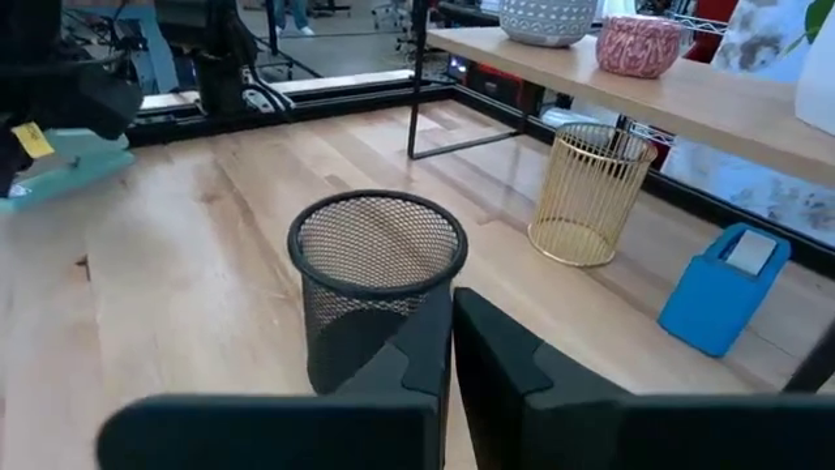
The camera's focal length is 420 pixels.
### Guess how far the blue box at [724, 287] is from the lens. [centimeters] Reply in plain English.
The blue box sits 27.6 centimetres from the camera.

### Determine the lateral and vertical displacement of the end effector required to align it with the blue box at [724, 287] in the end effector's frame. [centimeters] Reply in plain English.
The alignment correction needed for the blue box at [724, 287] in gripper coordinates is 19.2 centimetres right and 7.4 centimetres down.

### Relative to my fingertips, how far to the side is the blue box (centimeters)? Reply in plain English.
The left/right gap between the gripper fingers and the blue box measures 19.2 centimetres right.

